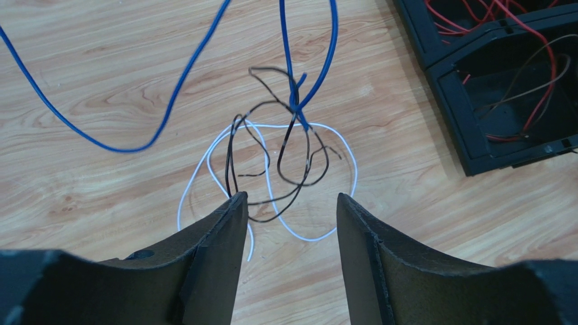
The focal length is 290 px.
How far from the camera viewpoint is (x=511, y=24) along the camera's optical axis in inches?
10.47

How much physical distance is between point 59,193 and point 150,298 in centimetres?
32.0

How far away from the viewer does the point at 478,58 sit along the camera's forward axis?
29.5cm

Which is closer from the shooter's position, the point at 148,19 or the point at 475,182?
the point at 475,182

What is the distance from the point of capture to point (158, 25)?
1.136 feet

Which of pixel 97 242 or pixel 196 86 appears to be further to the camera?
pixel 196 86

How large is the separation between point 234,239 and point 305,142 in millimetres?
212

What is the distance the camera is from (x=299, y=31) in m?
0.351

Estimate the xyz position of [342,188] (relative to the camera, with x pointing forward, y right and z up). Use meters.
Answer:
(0.303, 0.051, -0.024)

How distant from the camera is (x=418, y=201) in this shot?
303 mm

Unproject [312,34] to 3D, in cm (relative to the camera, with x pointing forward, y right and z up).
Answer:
(35.1, 2.3, 15.7)

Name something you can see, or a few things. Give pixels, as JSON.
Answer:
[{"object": "blue cable", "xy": [170, 108]}, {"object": "black cable", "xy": [307, 169]}, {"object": "white cable", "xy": [206, 155]}]

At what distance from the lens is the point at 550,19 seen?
0.878 ft

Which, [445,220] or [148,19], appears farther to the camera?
[148,19]

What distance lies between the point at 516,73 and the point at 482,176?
0.449ft

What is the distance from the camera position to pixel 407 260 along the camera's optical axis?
0.227ft

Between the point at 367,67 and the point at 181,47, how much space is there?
0.219m

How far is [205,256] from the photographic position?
0.252ft
